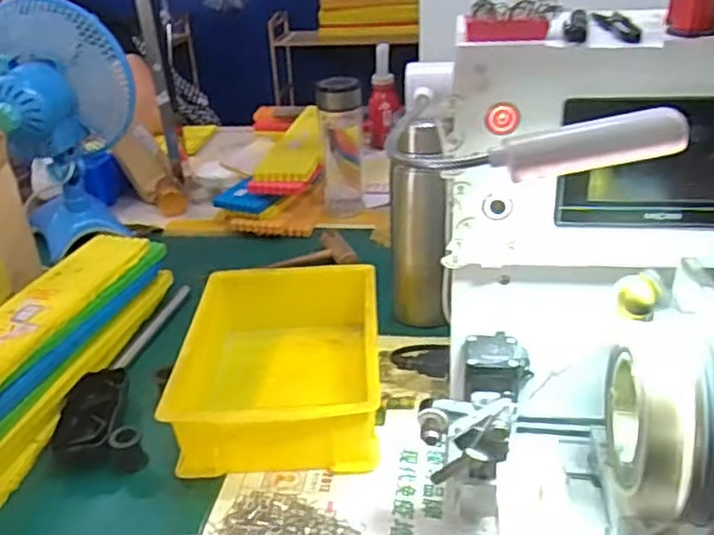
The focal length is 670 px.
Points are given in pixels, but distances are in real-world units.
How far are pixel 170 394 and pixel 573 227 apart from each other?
0.34 metres

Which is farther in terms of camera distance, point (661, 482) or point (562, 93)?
point (562, 93)

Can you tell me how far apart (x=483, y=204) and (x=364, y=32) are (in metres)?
1.97

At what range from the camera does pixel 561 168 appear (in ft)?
1.01

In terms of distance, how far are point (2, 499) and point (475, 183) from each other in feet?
1.49

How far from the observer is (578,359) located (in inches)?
20.97

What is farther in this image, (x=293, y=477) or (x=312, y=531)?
(x=293, y=477)

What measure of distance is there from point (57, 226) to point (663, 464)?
32.91 inches

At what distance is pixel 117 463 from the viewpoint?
580mm

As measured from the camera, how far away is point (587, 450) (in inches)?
20.52

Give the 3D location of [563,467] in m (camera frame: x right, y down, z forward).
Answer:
(0.157, 0.152, 0.510)

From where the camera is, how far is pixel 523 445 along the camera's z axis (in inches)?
20.44

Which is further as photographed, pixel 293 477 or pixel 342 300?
pixel 342 300

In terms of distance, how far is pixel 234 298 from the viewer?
714mm

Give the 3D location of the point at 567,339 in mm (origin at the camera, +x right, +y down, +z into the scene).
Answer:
(165, 57, 528)

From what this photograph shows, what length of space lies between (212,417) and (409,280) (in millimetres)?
280

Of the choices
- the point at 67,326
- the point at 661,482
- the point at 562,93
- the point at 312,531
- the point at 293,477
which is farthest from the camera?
the point at 67,326

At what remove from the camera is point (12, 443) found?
56.4 centimetres

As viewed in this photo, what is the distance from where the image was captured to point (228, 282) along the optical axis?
0.71 metres

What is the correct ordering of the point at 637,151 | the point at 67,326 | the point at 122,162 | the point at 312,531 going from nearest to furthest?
the point at 637,151
the point at 312,531
the point at 67,326
the point at 122,162

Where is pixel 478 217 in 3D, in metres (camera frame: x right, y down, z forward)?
(0.083, -0.034, 0.460)

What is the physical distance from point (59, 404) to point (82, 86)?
463 millimetres

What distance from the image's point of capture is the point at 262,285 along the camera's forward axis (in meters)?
0.71
